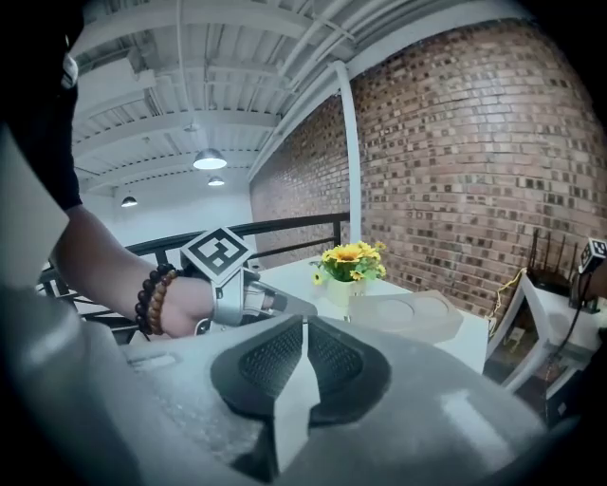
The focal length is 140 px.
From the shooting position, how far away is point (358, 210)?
3.758 feet

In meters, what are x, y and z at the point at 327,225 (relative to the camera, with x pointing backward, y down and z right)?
(-1.751, -0.216, 0.272)

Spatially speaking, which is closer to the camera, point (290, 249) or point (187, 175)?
point (290, 249)

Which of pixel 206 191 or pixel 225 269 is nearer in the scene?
pixel 225 269

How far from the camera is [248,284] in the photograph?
0.536 feet

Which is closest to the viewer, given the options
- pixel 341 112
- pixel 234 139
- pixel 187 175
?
pixel 341 112

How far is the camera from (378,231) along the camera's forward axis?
116.1cm

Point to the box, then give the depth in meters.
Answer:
(409, 311), 0.255 meters

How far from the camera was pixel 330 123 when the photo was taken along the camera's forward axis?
134.4cm

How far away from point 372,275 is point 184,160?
16.046 ft

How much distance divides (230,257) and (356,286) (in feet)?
1.093

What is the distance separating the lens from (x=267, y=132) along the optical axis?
9.418ft

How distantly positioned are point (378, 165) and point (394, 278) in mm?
958

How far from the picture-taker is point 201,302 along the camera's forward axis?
125mm

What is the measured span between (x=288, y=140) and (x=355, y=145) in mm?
1693

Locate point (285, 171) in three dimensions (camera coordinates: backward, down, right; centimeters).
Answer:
(-251.3, -134.1, -38.6)

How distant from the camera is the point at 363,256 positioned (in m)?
0.367

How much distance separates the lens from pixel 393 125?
82.1 centimetres
